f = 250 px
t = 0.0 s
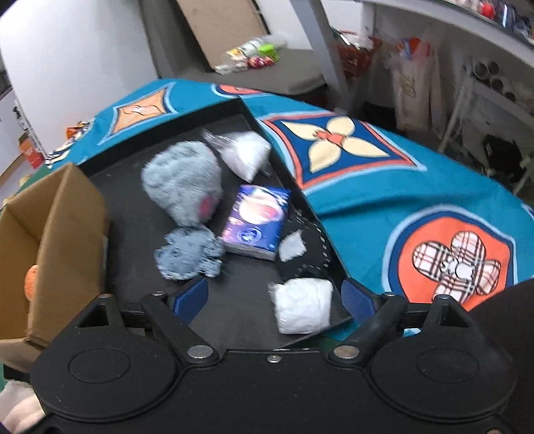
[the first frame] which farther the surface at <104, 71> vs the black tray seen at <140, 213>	surface at <104, 71>
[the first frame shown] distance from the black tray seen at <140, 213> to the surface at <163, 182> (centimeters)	8.2
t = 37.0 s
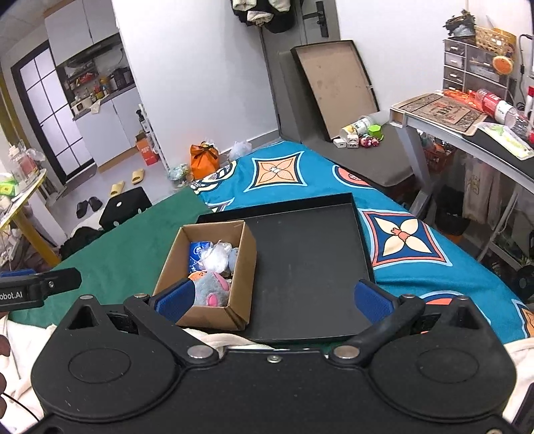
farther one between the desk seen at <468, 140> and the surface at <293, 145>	surface at <293, 145>
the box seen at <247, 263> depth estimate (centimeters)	42.6
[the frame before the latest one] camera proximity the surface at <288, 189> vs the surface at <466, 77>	surface at <288, 189>
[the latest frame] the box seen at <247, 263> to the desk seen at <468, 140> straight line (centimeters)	45.3
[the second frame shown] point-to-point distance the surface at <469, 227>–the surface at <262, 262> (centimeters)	72.0
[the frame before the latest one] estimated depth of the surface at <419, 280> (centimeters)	19.0
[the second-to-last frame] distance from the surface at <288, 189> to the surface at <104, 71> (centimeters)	147.5
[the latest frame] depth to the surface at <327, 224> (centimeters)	53.1
